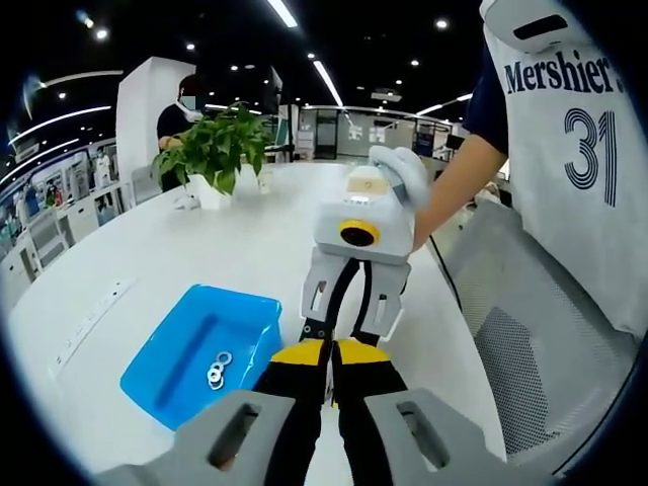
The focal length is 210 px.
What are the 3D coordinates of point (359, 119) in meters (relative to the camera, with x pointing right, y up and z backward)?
(0.898, 3.435, -5.154)

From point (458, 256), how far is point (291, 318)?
315mm

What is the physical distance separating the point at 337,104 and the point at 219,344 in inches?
250.45

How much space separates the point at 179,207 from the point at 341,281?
0.759 metres

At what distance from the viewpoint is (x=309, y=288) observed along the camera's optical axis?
181 millimetres

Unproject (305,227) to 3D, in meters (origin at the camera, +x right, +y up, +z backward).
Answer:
(-0.054, 0.041, -0.521)

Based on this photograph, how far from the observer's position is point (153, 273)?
1.026 feet

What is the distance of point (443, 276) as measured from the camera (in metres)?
0.348

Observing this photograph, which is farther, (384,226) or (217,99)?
(217,99)

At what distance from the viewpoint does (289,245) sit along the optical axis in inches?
17.21

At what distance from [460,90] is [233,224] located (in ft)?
17.310

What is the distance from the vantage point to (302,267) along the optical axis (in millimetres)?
367

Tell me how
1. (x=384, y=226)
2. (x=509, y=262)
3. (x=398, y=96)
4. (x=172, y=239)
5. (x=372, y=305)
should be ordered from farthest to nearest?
(x=398, y=96) → (x=172, y=239) → (x=509, y=262) → (x=372, y=305) → (x=384, y=226)

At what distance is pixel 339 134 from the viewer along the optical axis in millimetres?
5419

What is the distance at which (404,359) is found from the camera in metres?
0.206

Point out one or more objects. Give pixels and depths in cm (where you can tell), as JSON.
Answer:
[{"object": "potted plant", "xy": [218, 152], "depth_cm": 50.5}, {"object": "mesh chair", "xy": [546, 354]}]

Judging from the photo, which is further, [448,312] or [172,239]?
[172,239]

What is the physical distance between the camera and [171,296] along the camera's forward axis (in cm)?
27.1
